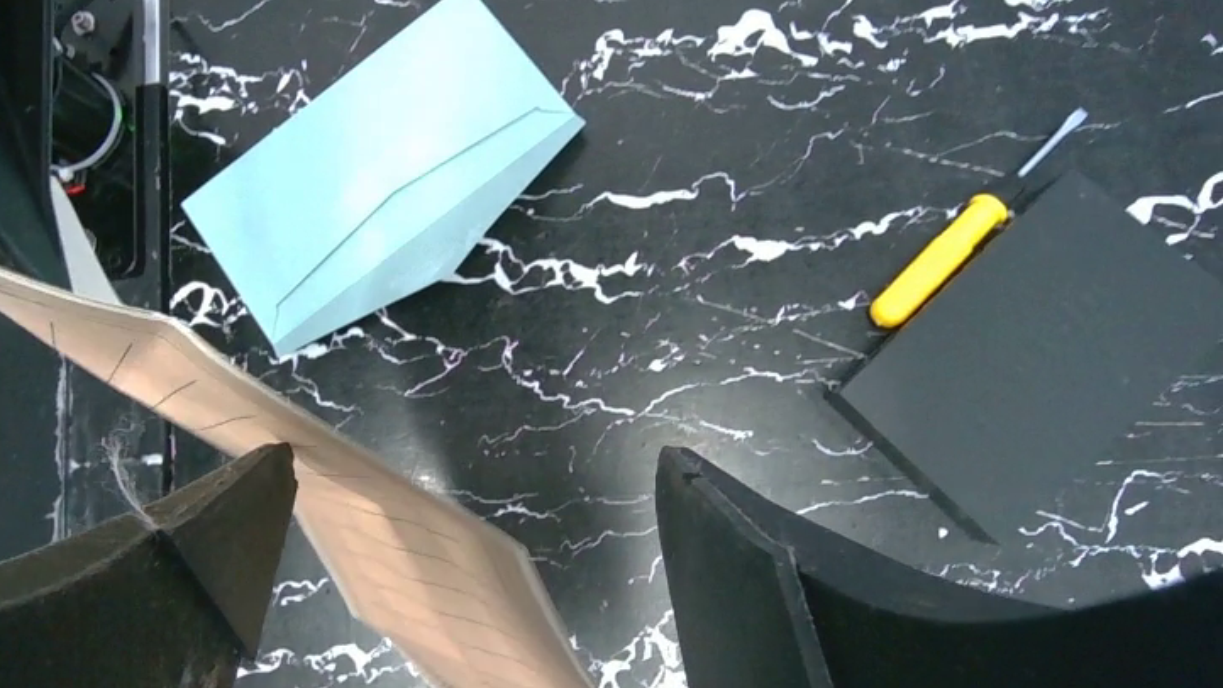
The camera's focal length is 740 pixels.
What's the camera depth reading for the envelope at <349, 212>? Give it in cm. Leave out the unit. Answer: 43.0
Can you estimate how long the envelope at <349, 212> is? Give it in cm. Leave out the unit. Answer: 21.8
